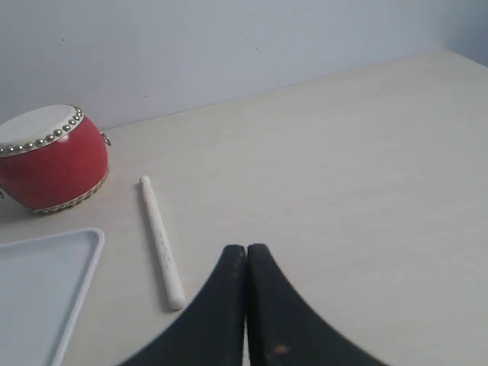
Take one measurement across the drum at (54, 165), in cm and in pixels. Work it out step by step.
Physical size ≈ 13.8 cm
Edge pixels: (54, 105), (54, 211)
Size in the image = 211 - 105 = 106 px
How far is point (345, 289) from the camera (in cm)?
29.9
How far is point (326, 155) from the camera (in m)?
0.458
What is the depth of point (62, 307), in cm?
34.6
